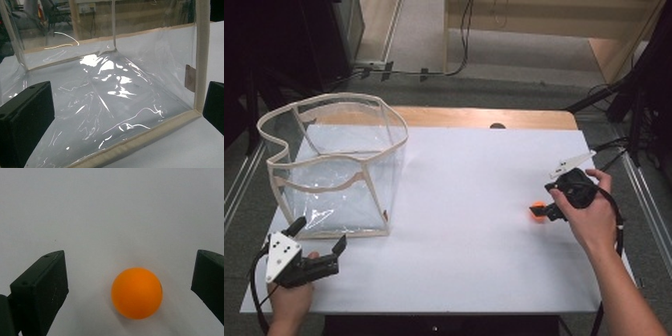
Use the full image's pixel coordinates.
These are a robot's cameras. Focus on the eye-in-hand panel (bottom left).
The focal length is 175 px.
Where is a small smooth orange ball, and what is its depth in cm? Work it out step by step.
Location: (136, 292)
Endpoints: (111, 293), (162, 293)
Apparent size = 162 − 111 = 51 px
Actual size ≈ 3.8 cm
Distance from the camera = focal length × actual size ÷ apparent size = 175 × 3.8 ÷ 51 = 13.0 cm
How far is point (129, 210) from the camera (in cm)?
17.4
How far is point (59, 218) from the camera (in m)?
0.177
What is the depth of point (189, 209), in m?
0.170
